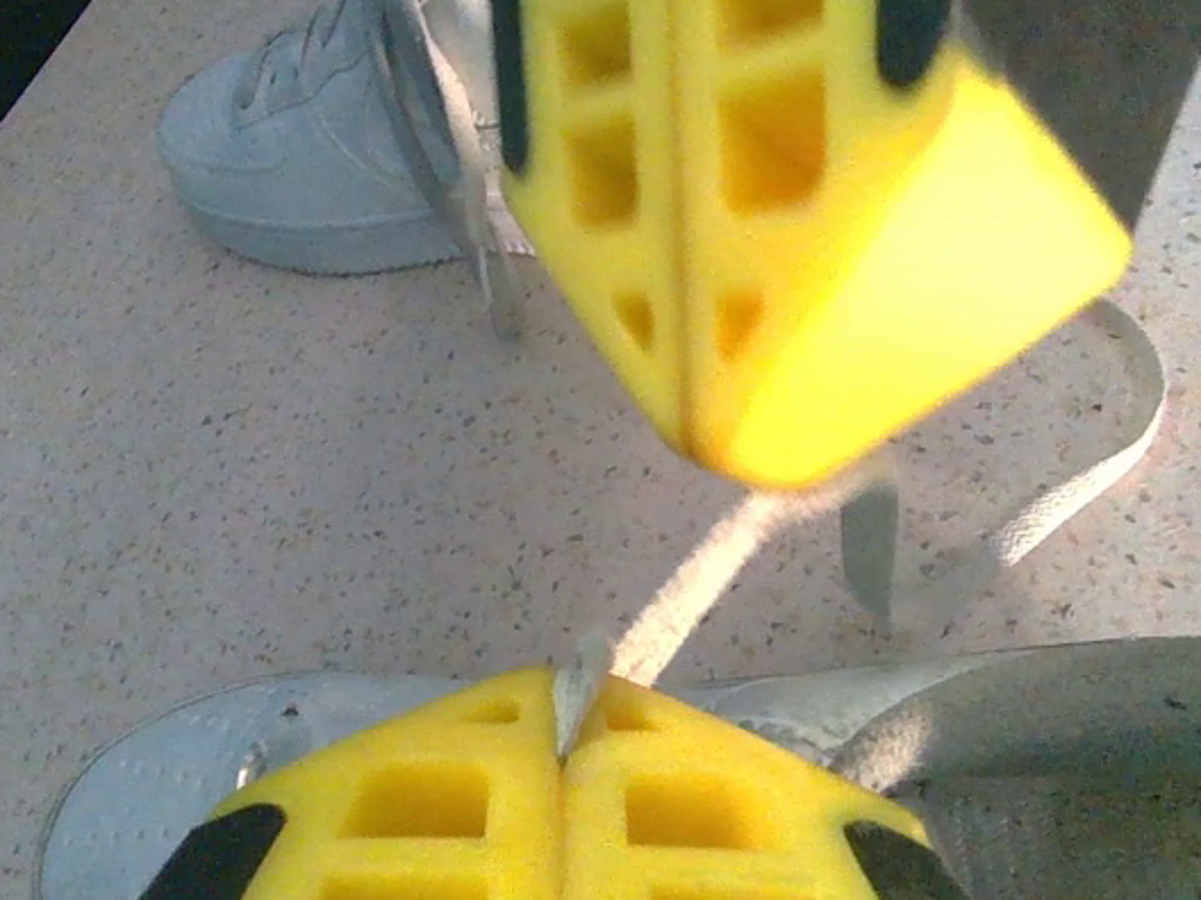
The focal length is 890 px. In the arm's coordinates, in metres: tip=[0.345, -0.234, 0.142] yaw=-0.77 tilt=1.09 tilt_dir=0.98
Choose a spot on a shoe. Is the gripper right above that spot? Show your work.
Shoe: pixel (337, 151)
Where the gripper would land: (756, 863)
Offset right in the picture ≈ -0.099 m
Offset up in the picture ≈ 0.195 m
Picture right, in the arm's axes = (cos(yaw), sin(yaw)) = (cos(-0.77), sin(-0.77)) = (0.718, -0.696)
Picture up, in the arm's axes = (-sin(yaw), cos(yaw)) = (0.696, 0.718)
Move = offset right × picture right + offset up × picture up = -0.099 × (0.718, -0.696) + 0.195 × (0.696, 0.718) = (0.065, 0.209) m
Target = tip + move = (0.345, -0.234) + (0.065, 0.209) = (0.410, -0.025) m
Distance to move = √(0.065² + 0.209²) = 0.219 m
Lined up (within 0.02 m)? 0.219 ≥ 0.02, so no
